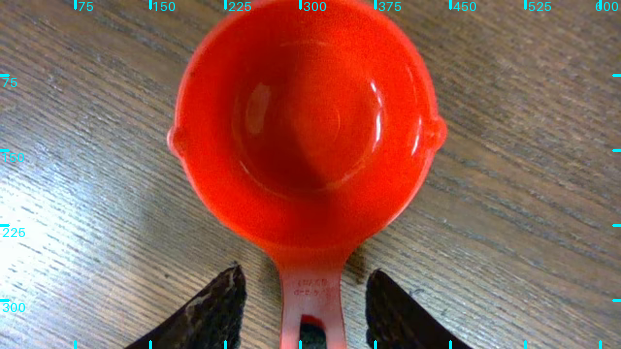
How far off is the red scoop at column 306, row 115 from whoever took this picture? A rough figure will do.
about 10 centimetres
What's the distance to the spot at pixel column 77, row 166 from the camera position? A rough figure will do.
about 10 centimetres
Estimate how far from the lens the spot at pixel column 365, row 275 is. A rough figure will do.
about 11 centimetres
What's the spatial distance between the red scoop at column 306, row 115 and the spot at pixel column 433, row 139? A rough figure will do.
about 4 centimetres
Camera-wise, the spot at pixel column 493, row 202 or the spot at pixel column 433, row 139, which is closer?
the spot at pixel column 433, row 139
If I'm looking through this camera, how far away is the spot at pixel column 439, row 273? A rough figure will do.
about 11 centimetres
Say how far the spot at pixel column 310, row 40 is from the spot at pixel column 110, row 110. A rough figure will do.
about 7 centimetres
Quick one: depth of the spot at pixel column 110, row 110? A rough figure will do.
about 10 centimetres
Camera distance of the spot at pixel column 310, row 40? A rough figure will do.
about 9 centimetres
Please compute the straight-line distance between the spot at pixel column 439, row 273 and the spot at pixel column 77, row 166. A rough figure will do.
about 13 centimetres
